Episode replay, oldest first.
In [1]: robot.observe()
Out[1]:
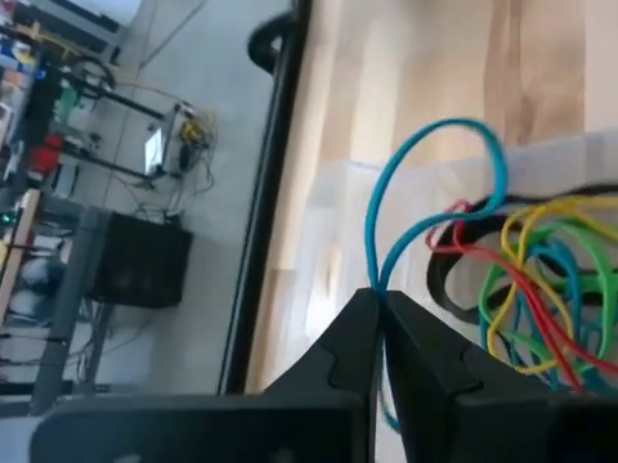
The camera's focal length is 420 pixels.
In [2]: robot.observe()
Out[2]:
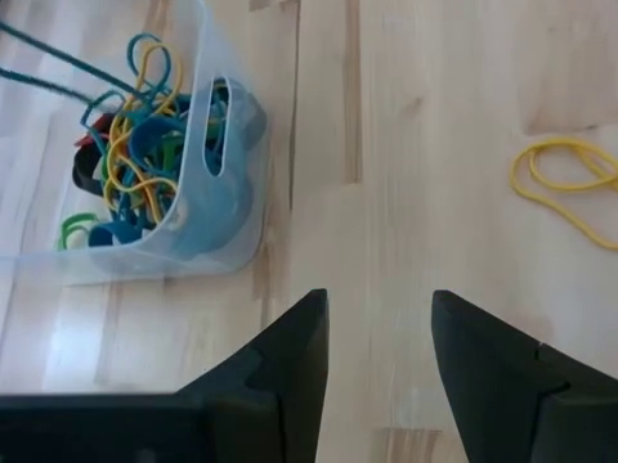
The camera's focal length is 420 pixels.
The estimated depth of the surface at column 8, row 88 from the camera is 0.42 m.
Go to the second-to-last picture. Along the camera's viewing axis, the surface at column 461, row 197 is 0.25 m out.
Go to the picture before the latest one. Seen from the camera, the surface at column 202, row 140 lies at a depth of 2.89 m.
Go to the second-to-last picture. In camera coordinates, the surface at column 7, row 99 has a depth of 2.65 m.
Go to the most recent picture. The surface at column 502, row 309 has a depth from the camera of 0.19 m.
